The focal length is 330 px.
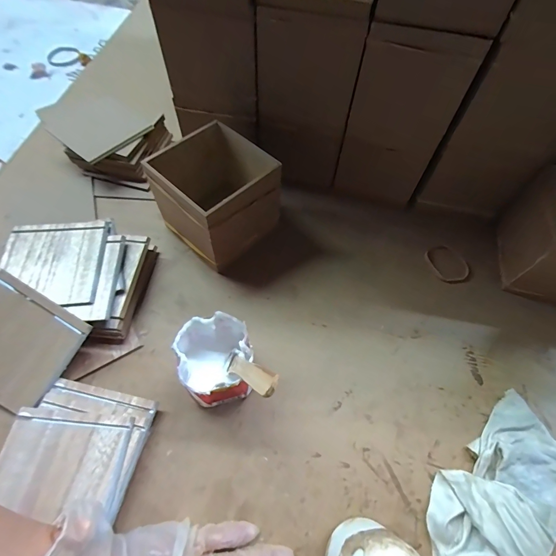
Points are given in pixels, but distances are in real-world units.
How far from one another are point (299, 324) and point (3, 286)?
309 millimetres

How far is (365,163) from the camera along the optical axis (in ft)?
1.656

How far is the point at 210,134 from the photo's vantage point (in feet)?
1.331

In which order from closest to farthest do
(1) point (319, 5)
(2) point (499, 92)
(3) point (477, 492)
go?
(3) point (477, 492), (1) point (319, 5), (2) point (499, 92)

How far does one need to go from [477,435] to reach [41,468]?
405 mm

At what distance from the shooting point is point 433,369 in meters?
0.361

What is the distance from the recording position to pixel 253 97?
0.403m

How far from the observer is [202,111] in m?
0.434

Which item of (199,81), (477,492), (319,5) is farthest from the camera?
(199,81)

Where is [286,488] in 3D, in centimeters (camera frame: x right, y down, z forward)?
(0.7, 19.6, 30.2)

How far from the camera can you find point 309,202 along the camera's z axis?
19.19 inches

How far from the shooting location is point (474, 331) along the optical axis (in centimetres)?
38.2

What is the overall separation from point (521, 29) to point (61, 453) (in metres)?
0.718

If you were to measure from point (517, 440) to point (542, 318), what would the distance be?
15.6 centimetres

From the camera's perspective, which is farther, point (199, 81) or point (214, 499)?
point (199, 81)

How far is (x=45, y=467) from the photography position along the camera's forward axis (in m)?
0.281

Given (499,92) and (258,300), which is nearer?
(258,300)

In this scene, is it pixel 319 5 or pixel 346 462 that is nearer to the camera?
pixel 346 462

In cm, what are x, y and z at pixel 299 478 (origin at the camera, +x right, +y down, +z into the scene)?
(2.1, 18.9, 30.7)

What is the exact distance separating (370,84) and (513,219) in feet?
0.856

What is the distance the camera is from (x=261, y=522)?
28.7 cm

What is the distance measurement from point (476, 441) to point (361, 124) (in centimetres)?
42.2

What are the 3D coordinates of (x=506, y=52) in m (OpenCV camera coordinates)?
(0.311, -0.306, 0.443)
